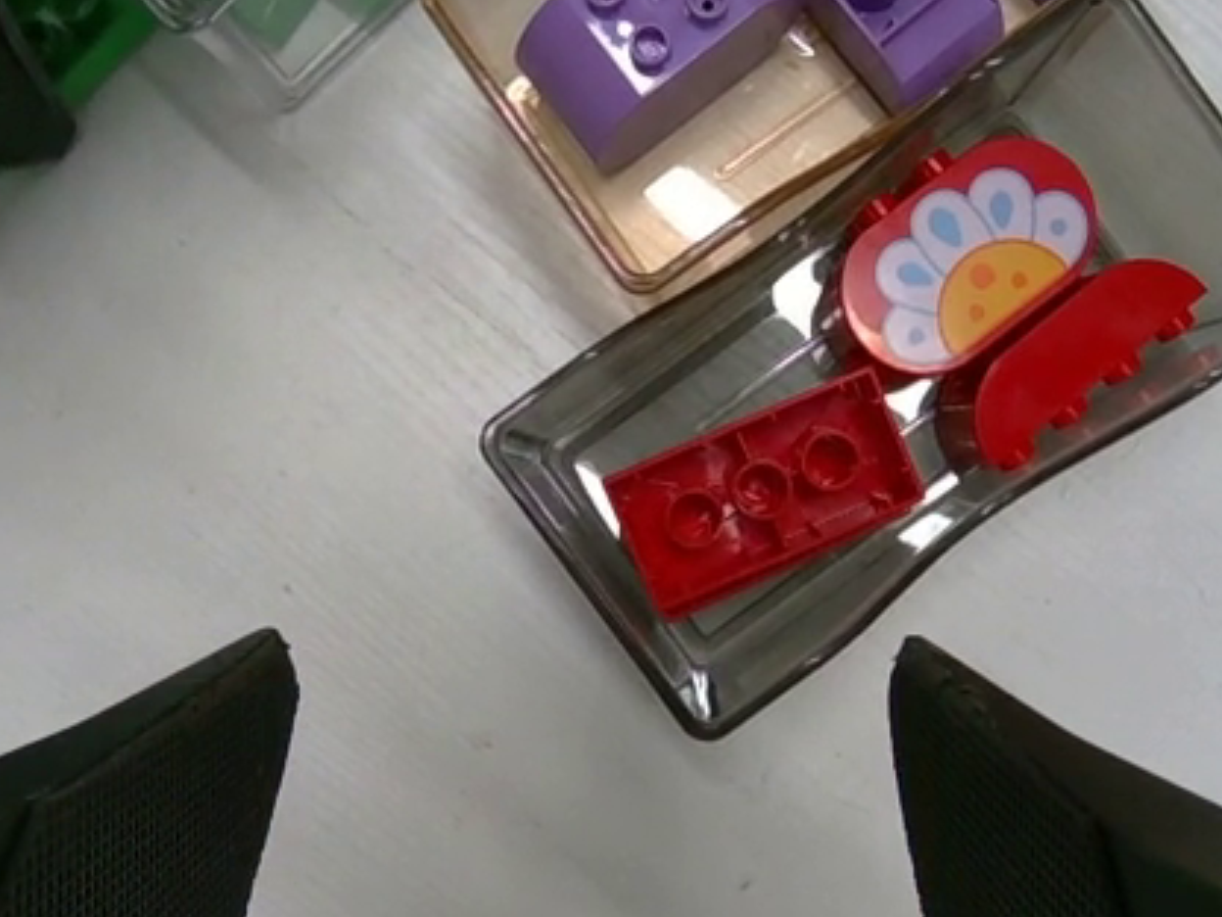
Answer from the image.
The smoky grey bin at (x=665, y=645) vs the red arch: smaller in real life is the red arch.
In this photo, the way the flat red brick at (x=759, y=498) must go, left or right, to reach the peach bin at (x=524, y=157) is left.
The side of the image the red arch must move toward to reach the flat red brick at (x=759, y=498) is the left.
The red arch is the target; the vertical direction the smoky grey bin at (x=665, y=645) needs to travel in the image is up.
